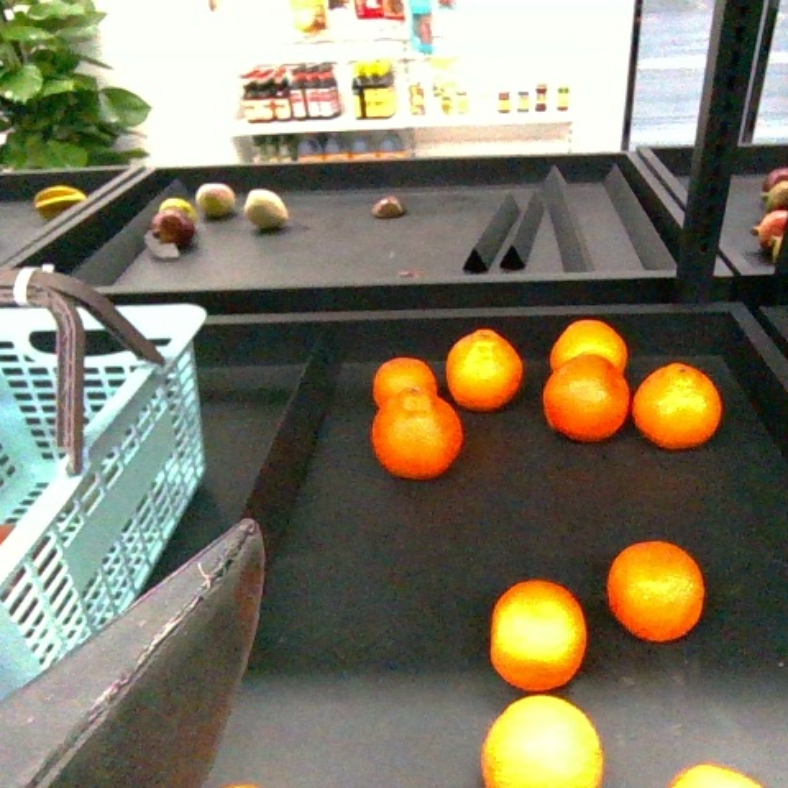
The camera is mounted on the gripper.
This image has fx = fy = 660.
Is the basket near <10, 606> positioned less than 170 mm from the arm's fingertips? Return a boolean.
false
